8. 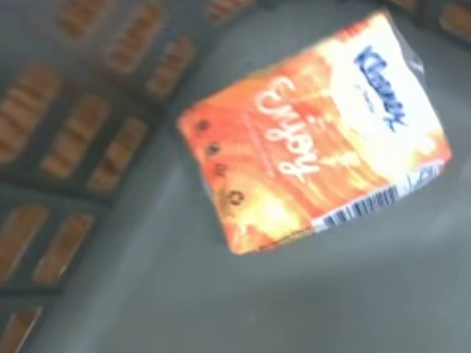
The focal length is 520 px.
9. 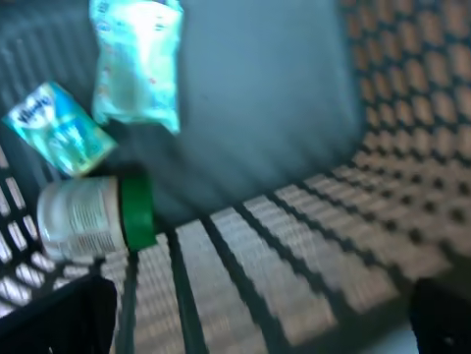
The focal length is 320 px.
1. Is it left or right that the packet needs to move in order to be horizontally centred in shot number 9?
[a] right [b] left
a
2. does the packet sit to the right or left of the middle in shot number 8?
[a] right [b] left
a
